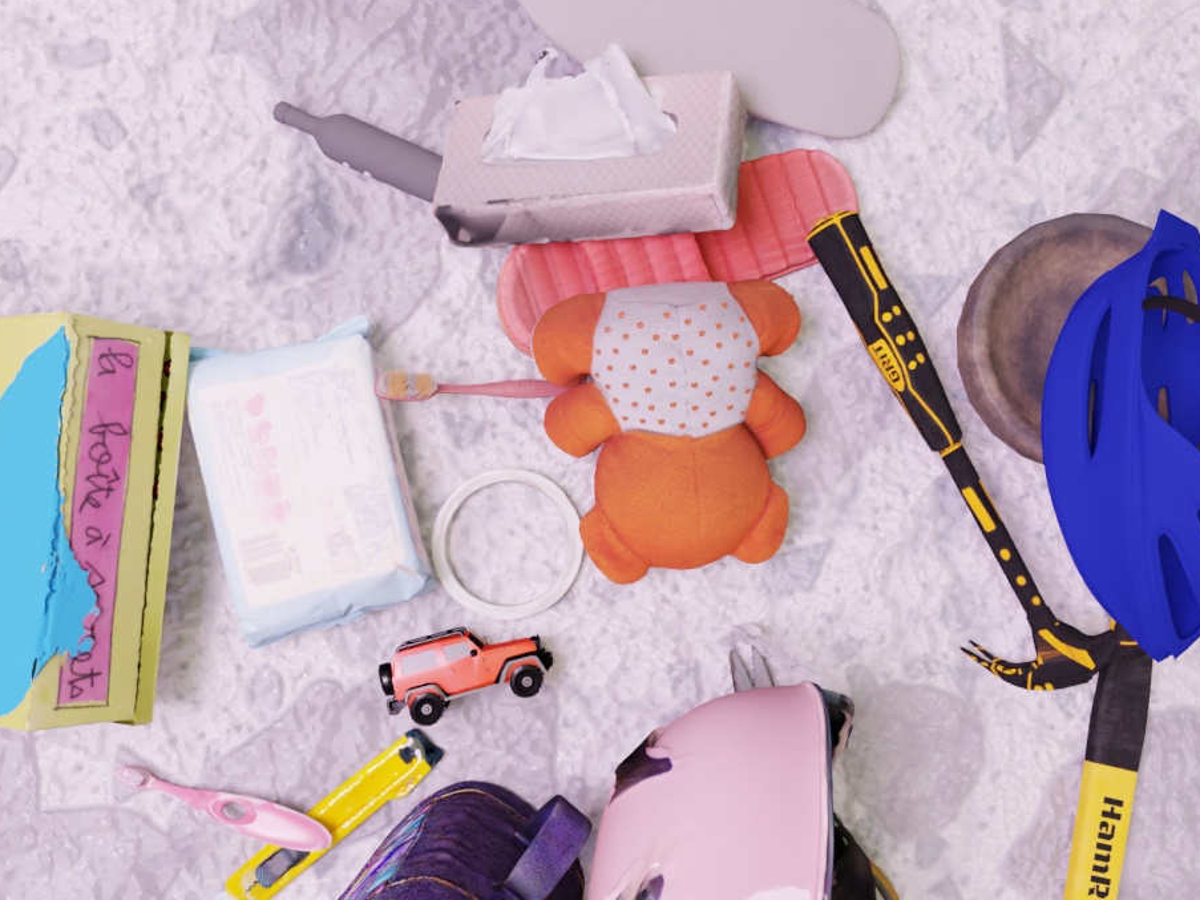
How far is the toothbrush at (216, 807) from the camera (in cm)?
71.1
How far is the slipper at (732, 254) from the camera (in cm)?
76.3
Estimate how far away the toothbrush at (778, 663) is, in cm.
68.0
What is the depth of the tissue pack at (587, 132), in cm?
72.4
